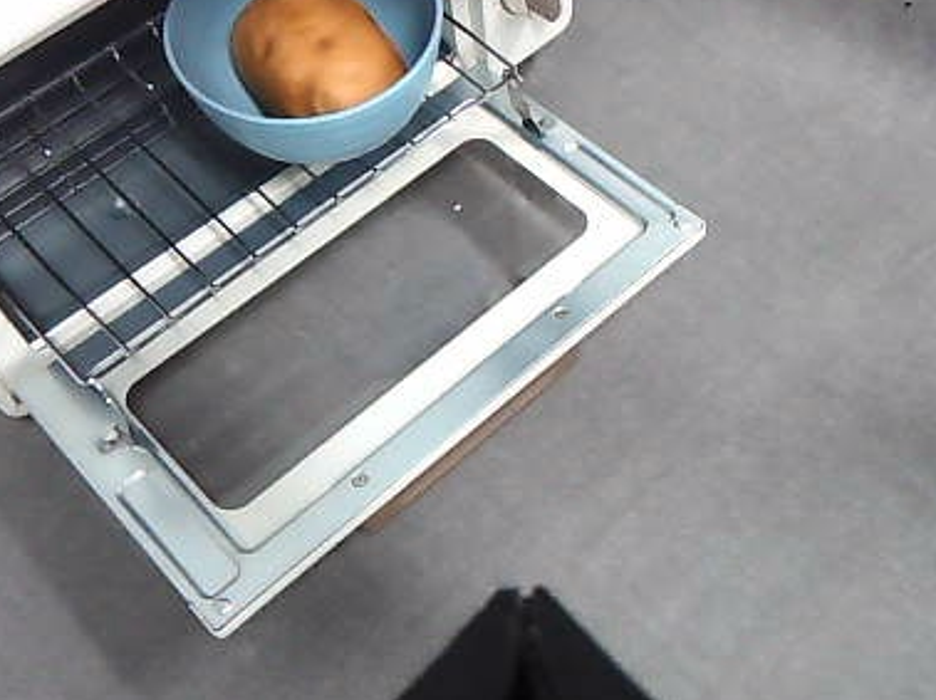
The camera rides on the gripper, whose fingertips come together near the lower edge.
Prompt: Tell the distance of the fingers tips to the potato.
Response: I estimate 41.1 cm.

